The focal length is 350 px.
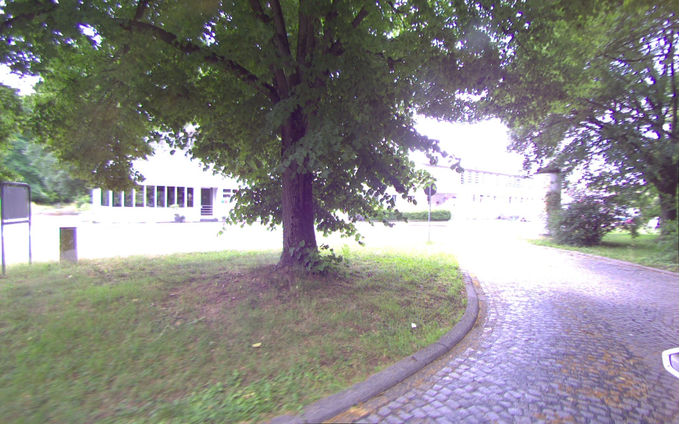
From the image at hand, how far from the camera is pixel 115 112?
659 cm

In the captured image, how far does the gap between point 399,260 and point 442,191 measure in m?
48.1

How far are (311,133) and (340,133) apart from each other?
2.12 feet

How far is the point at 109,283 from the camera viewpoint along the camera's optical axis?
6.18 m

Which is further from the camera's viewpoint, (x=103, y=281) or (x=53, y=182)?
(x=53, y=182)

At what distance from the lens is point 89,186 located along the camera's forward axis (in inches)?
265

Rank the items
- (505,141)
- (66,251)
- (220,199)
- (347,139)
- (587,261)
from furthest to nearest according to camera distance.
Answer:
(220,199), (505,141), (587,261), (66,251), (347,139)

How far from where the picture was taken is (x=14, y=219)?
6786 millimetres

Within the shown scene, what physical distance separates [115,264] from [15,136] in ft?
9.91

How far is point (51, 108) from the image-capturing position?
7.08 m

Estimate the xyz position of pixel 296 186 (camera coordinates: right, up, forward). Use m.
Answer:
(-0.86, 0.52, 6.59)

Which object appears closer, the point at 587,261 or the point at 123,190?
the point at 123,190

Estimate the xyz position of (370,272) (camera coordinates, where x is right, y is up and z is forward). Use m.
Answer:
(0.62, -1.21, 7.54)

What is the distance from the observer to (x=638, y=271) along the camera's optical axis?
30.0 feet

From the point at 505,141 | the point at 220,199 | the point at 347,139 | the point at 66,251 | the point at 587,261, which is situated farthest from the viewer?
the point at 220,199

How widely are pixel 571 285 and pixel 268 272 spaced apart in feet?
20.3

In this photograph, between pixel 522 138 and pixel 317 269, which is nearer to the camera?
pixel 317 269

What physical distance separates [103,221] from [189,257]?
18.1 metres

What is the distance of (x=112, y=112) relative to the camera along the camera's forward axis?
6950mm

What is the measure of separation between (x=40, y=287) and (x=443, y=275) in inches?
298

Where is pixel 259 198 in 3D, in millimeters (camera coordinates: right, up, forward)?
(-1822, 353, 7685)

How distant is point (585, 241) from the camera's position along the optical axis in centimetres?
1526

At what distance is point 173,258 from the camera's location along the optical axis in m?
8.60
